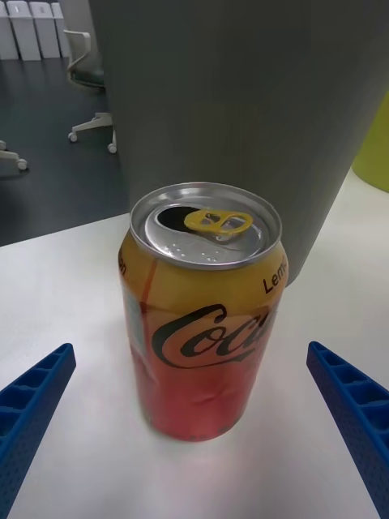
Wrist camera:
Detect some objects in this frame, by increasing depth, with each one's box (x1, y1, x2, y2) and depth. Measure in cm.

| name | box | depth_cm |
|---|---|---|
| red yellow soda can | [118, 182, 288, 441] | 9.7 |
| large gray column | [90, 0, 389, 281] | 15.0 |
| white cabinet | [6, 0, 41, 61] | 397.6 |
| white cabinet | [29, 2, 60, 58] | 401.0 |

